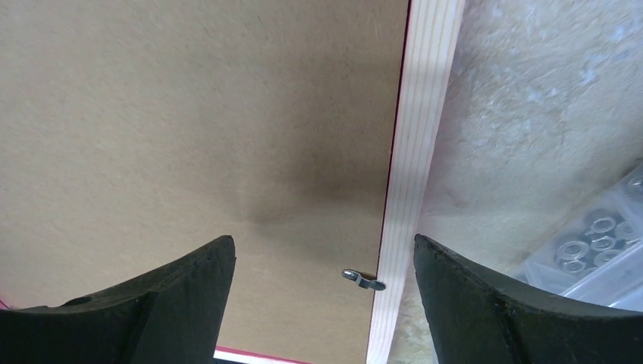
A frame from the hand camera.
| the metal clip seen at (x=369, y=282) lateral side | right |
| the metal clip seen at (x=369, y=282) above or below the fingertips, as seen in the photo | below |
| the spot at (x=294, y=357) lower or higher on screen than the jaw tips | lower |
